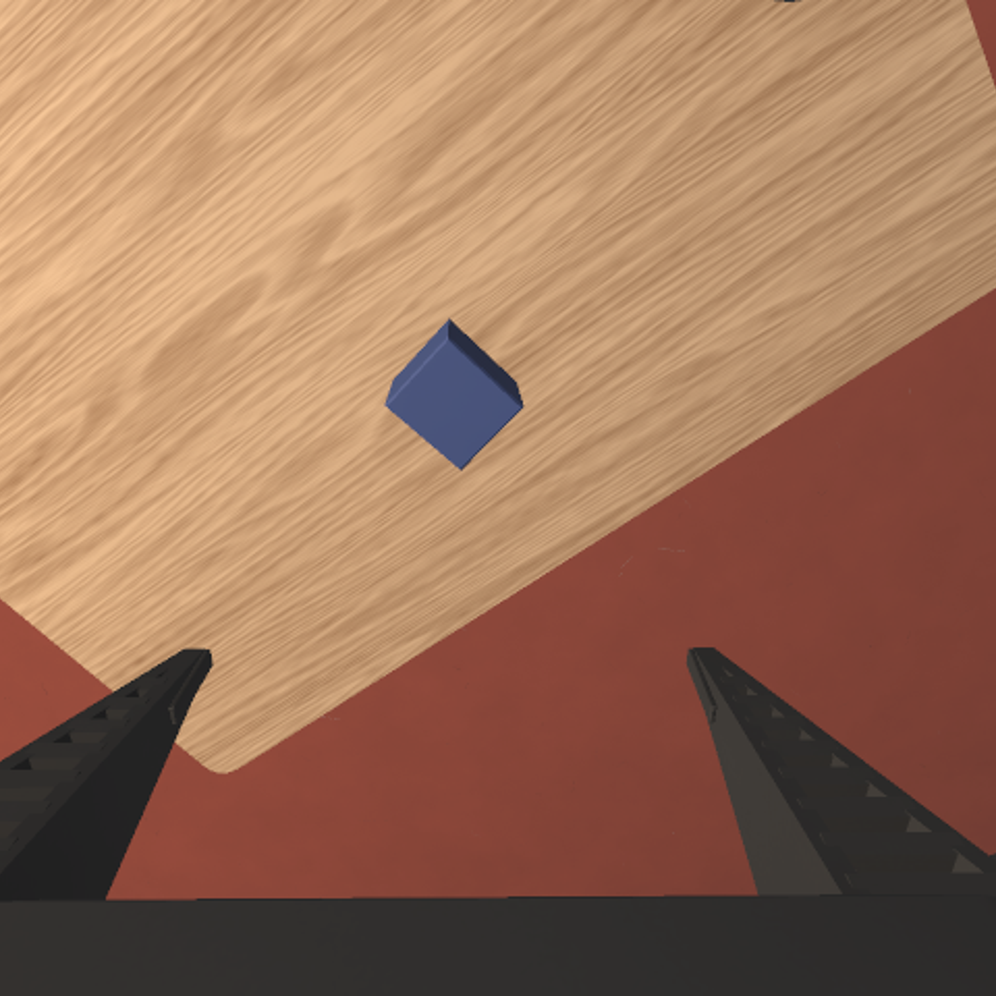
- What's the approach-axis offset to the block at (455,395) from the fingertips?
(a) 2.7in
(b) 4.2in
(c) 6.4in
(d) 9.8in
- d
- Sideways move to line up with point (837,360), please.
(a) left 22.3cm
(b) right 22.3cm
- b
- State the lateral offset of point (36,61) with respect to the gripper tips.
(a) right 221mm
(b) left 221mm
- b
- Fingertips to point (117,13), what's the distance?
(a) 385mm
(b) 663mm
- a
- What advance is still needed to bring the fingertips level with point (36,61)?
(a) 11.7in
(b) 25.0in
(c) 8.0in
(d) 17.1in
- a
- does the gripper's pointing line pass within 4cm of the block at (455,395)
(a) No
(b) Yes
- b
